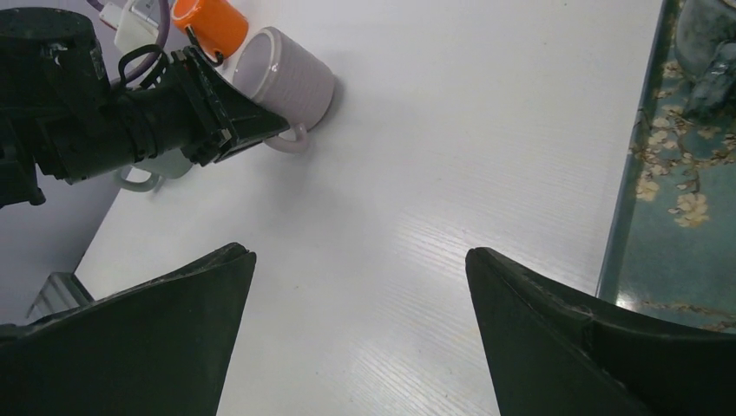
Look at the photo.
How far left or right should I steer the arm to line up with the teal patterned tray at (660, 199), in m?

right: 0.217 metres

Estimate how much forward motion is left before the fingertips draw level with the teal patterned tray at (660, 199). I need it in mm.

95 millimetres

